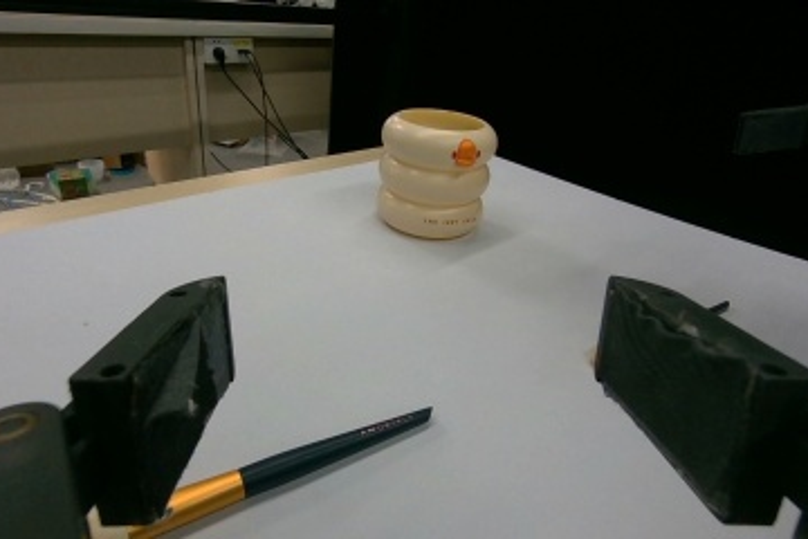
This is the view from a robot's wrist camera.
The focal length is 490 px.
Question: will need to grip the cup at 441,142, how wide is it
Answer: I'd say 9.5 centimetres.

